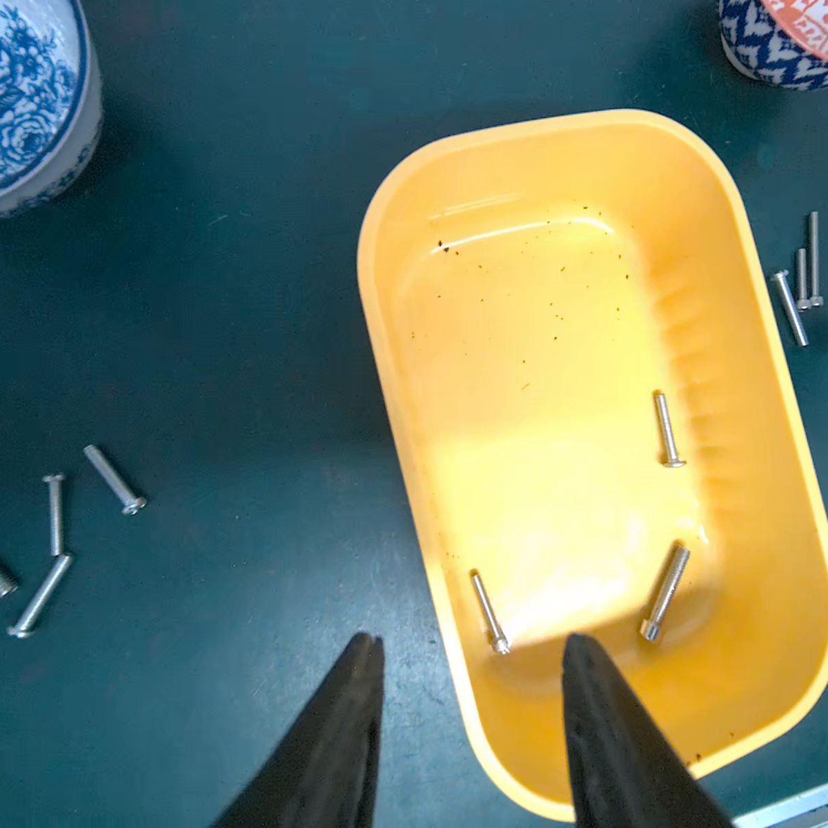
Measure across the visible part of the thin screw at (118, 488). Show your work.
Actual size ≈ 3.3 cm
Edge pixels: (83, 451), (138, 510)
Apparent size = √((138 - 83)² + (510 - 451)²) = 81 px
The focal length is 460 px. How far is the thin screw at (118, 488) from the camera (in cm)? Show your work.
Distance = focal length × actual size / apparent size = 460 × 3.3 / 81 = 18.7 cm
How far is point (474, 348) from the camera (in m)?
0.23
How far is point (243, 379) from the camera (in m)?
0.22
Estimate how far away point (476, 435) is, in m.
0.23
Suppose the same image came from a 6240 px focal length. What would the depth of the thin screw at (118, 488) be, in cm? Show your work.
Distance = focal length × actual size / apparent size = 6240 × 3.3 / 81 = 254.2 cm
